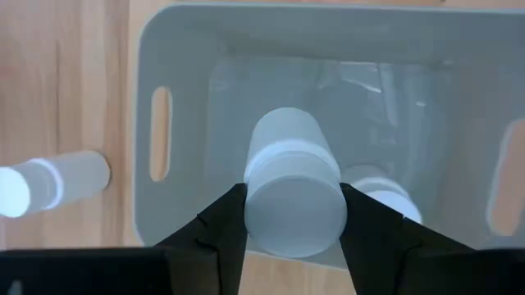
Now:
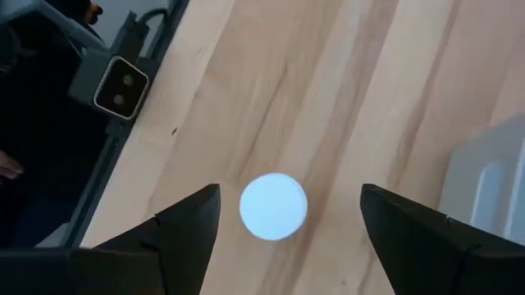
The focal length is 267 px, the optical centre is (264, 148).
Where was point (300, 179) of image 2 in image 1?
[100, 148]
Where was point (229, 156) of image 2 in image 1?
[45, 143]
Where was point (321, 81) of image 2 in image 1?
[90, 51]
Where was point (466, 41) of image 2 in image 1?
out of view
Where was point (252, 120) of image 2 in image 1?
[50, 105]
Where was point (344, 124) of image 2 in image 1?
[119, 88]
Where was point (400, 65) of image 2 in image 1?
[148, 14]
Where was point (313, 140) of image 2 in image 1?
[100, 110]
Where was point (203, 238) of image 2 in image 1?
on the gripper
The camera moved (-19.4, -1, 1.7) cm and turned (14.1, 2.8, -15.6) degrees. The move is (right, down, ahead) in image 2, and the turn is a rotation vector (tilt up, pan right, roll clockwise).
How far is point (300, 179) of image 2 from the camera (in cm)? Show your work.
In image 1: (100, 148)
Lens distortion: small
Without the rotation = (100, 148) rotated by (-14.1, -2.8, 15.6) degrees = (77, 167)
Shift in x = 77 - 300 = -223 px
Pixels from centre = 77 - 264 = -187 px
Depth = (focal length · move right - pixels from centre · move ahead) / shift = (267 · (-19.4) - (-187) · 1.7) / (-223) = (-5179.8 - (-317.9)) / (-223) = -4861.9 / (-223) = 21.8 cm
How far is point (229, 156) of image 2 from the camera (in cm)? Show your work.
In image 1: (45, 143)
Lens distortion: small
Without the rotation = (45, 143) rotated by (-14.1, -2.8, 15.6) degrees = (24, 146)
Shift in x = 24 - 229 = -205 px
Pixels from centre = 24 - 264 = -240 px
Depth = (focal length · move right - pixels from centre · move ahead) / shift = (267 · (-19.4) - (-240) · 1.7) / (-205) = (-5179.8 - (-408)) / (-205) = -4771.8 / (-205) = 23.3 cm
